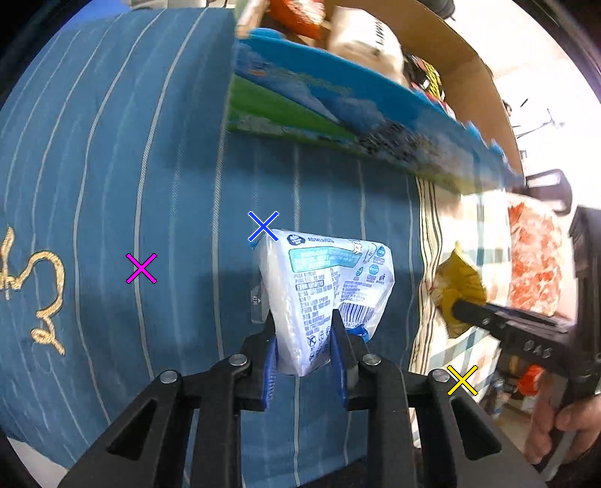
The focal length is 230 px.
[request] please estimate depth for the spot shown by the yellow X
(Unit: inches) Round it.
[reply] 12
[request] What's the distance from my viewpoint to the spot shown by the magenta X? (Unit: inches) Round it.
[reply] 6
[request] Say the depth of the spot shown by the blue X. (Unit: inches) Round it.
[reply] 7
